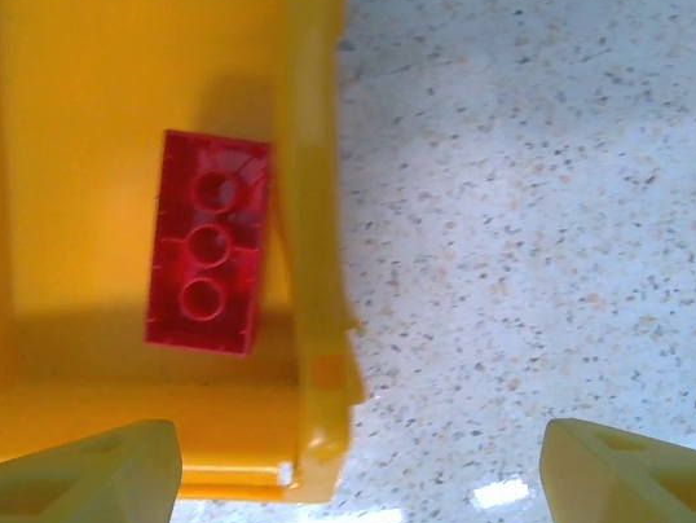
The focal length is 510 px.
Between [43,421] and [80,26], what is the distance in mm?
126

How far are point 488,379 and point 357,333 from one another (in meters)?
0.050

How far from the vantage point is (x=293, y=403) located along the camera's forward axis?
16.6 centimetres

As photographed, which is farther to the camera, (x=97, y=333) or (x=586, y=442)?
(x=97, y=333)

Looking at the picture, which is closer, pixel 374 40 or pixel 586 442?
pixel 586 442

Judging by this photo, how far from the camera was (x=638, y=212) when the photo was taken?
6.86 inches

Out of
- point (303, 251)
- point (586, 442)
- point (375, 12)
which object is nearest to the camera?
point (586, 442)

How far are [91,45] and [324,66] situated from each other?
102mm

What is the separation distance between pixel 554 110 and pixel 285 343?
0.399ft

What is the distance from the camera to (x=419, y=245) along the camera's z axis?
0.175m

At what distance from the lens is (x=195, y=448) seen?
14.6cm

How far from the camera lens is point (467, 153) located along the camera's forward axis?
0.172 metres

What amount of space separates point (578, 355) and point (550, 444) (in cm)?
10.2

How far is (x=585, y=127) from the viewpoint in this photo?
0.561 feet

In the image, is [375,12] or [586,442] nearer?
[586,442]

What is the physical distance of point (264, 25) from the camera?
0.544 feet

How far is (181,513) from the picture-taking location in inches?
7.28

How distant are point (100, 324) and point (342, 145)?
0.103 m

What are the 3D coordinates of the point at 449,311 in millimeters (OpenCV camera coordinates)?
(36, 17, 178)

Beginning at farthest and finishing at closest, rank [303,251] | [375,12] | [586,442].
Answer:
[375,12] > [303,251] > [586,442]

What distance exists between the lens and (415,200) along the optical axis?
0.568ft

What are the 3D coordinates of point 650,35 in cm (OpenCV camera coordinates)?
(10.2, -7.6, 16.8)

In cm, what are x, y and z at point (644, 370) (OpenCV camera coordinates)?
(10.7, 3.9, 18.1)
